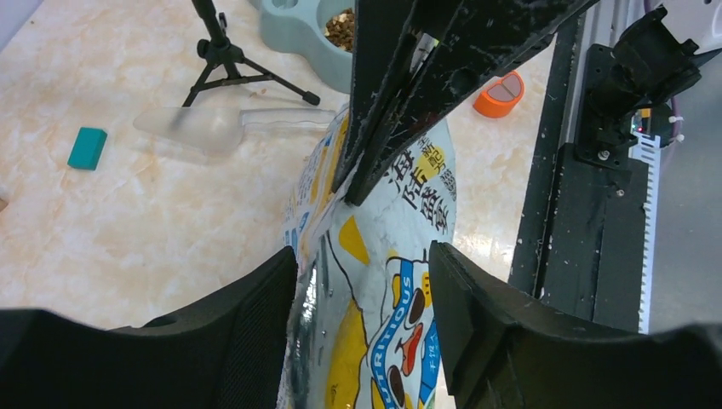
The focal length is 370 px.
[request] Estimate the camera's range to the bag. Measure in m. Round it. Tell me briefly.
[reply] Close to 0.18 metres.
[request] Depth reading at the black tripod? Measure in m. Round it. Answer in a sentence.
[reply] Its depth is about 0.42 metres.
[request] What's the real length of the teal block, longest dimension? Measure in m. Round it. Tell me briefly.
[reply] Approximately 0.05 metres.
